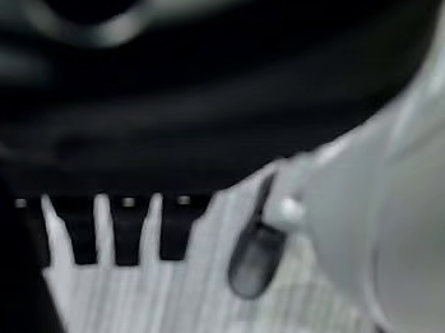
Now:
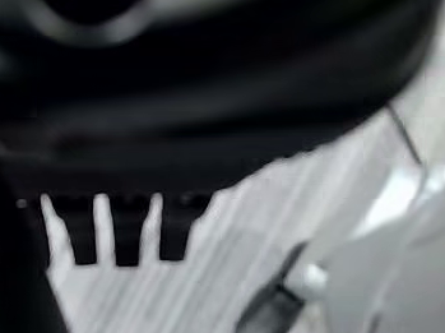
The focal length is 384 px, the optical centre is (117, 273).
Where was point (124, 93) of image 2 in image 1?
on the gripper
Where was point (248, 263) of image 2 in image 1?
[221, 209]
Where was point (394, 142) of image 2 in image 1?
hidden
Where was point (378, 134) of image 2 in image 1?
hidden
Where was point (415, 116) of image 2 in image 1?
hidden
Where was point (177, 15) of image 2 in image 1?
on the gripper
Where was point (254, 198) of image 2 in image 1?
hidden
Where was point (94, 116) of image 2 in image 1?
on the gripper
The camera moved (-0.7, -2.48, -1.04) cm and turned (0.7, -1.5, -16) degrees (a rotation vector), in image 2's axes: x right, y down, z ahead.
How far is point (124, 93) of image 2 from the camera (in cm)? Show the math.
In image 1: it moves with the camera, so can't triangulate
Depth by eye ≈ 4.9 cm
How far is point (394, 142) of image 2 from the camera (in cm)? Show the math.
In image 1: hidden, so can't triangulate
Depth by eye ≈ 55.6 cm
